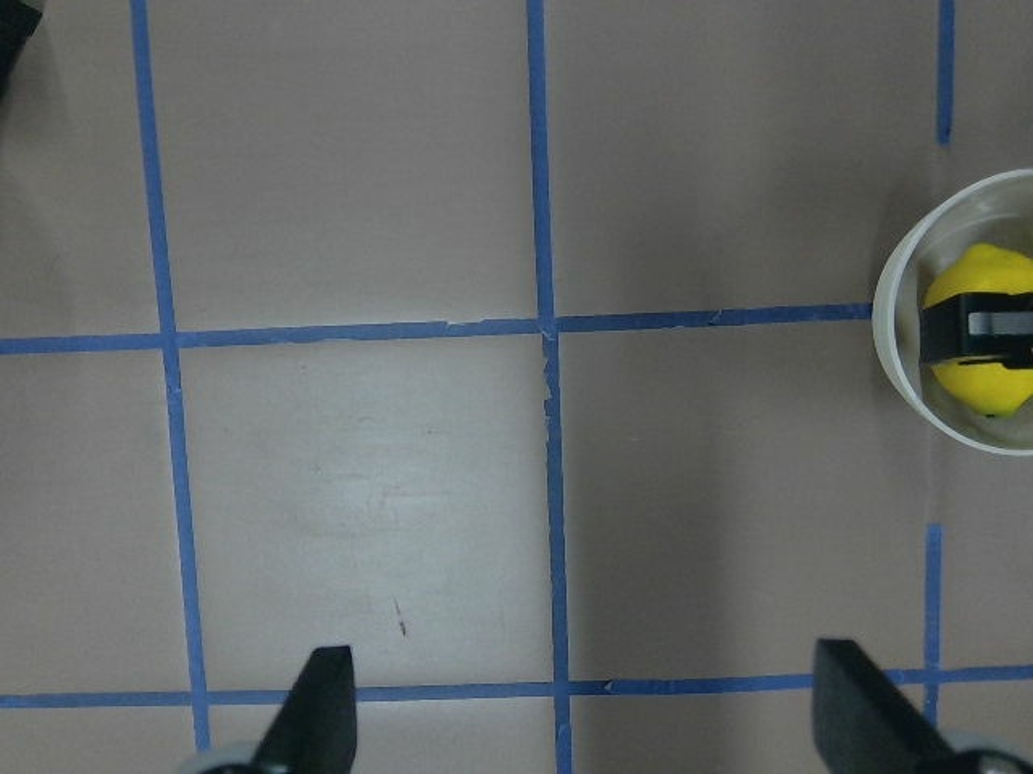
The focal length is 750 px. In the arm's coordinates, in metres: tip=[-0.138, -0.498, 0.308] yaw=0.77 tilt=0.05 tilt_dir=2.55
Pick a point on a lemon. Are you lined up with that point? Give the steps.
Lemon: at (991, 387)
Going straight down, the gripper lands at: (550, 449)
Offset right in the image ≈ 0.244 m
Offset up in the image ≈ 0.038 m
Image right, in the arm's axes = (cos(yaw), sin(yaw)) = (cos(0.77), sin(0.77)) = (0.718, 0.696)
Image up, in the arm's axes = (-sin(yaw), cos(yaw)) = (-0.696, 0.718)
Move = offset right × image right + offset up × image up = 0.244 × (0.718, 0.696) + 0.038 × (-0.696, 0.718) = (0.149, 0.197) m
Goal = tip + move = (-0.138, -0.498) + (0.149, 0.197) = (0.011, -0.301) m
Distance to move = √(0.149² + 0.197²) = 0.247 m
Lined up (within 0.02 m)? 0.247 ≥ 0.02, so no
